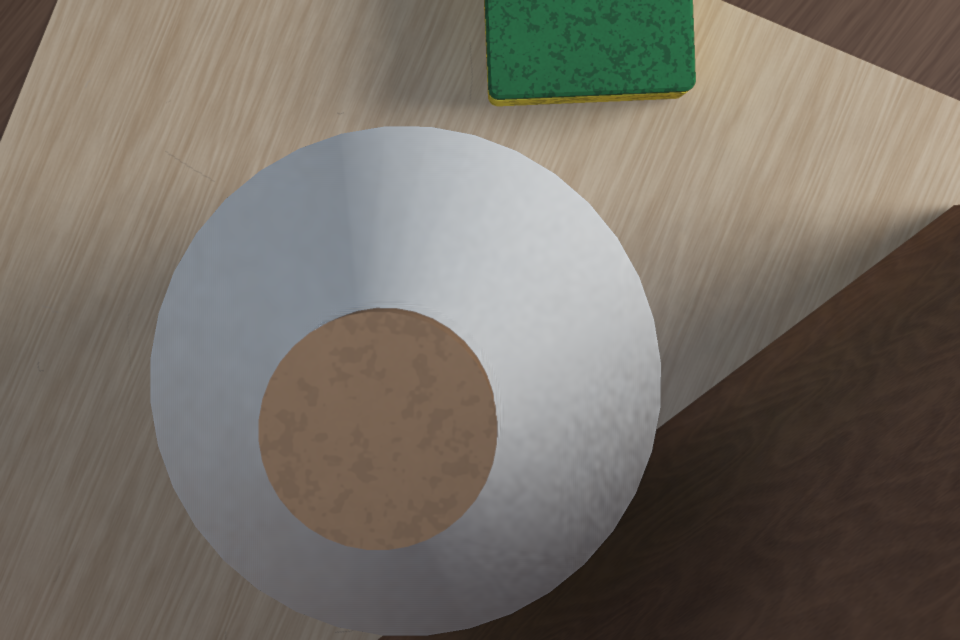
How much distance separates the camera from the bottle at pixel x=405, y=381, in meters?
About 0.21 metres

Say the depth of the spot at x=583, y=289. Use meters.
About 0.27 metres

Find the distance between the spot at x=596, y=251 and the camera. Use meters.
About 0.28 metres

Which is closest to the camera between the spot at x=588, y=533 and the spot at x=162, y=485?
The spot at x=588, y=533

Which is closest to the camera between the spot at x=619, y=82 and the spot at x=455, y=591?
The spot at x=455, y=591

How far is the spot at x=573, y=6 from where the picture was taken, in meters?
About 0.49 metres

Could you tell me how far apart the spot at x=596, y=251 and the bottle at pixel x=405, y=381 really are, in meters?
About 0.08 metres

